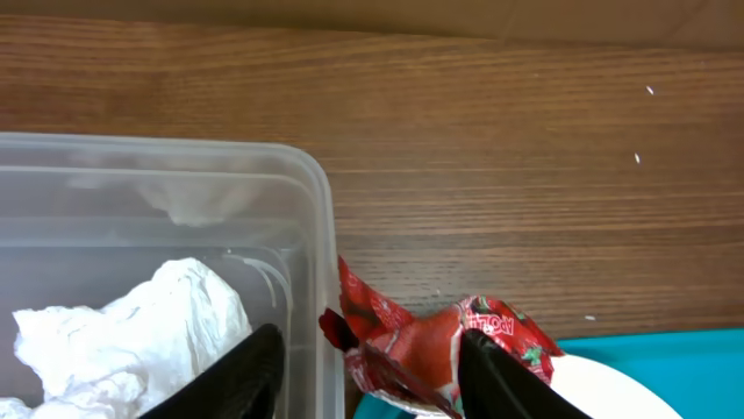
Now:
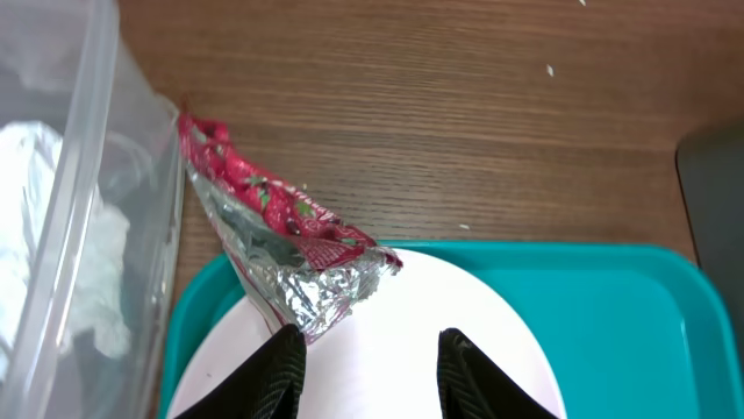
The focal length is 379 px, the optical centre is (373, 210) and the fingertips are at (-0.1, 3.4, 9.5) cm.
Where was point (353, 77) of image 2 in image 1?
[464, 182]
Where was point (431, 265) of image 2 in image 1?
[581, 366]
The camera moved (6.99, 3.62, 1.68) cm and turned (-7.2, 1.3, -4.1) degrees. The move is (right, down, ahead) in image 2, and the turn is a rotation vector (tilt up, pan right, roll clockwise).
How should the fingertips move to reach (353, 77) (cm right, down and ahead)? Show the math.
Same point in image 1: (464, 182)
Lens distortion: small
Corrected for the turn = (464, 182) rotated by (7.2, -1.3, 4.1) degrees = (460, 140)
Shift in x = 460 - 353 = 107 px
Pixels from centre = 460 - 373 = 87 px
Depth = (focal length · move right - pixels from centre · move ahead) / shift = (379 · 6.99 - 87 · 1.68) / 107 = (2649.21 - 146.16) / 107 = 2503.05 / 107 = 23.4 cm
Right of the camera = (x - centre x) · depth / focal length = (353 - 373) · 23.4 / 379 = -1.2 cm
Down from the camera = (y - centre y) · depth / focal length = (77 - 210) · 23.4 / 379 = -8.2 cm
Offset = (right, down, depth) - fingertips = (-1.2, -8.2, 23.4) - (-0.1, 3.4, 9.5) = (-1.1, -11.6, 13.9) cm
Is that point where the fingertips would close? no
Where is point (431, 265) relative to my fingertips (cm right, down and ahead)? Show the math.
Same point in image 1: (581, 366)
Lens distortion: small
Corrected for the turn = (581, 366) rotated by (7.2, -1.3, 4.1) degrees = (552, 325)
Shift in x = 552 - 431 = 121 px
Pixels from centre = 552 - 373 = 179 px
Depth = (focal length · move right - pixels from centre · move ahead) / shift = (379 · 6.99 - 179 · 1.68) / 121 = (2649.21 - 300.72) / 121 = 2348.49 / 121 = 19.4 cm
Right of the camera = (x - centre x) · depth / focal length = (431 - 373) · 19.4 / 379 = 3.0 cm
Down from the camera = (y - centre y) · depth / focal length = (265 - 210) · 19.4 / 379 = 2.8 cm
Offset = (right, down, depth) - fingertips = (3.0, 2.8, 19.4) - (-0.1, 3.4, 9.5) = (3.1, -0.6, 9.9) cm
Is that point where the fingertips would close? no
